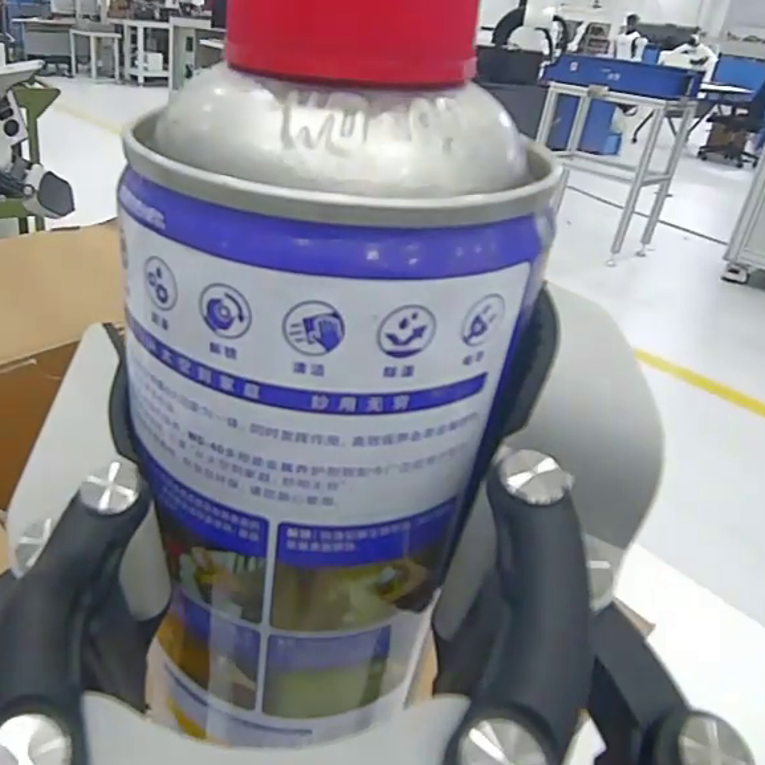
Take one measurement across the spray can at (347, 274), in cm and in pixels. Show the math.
True span ≈ 5.6 cm
Endpoints: (126, 285), (542, 265)
Span in the image = √((542 − 126)² + (285 − 265)²) = 416 px
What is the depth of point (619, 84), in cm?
337.2
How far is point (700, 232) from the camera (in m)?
3.674
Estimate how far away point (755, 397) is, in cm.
212.6
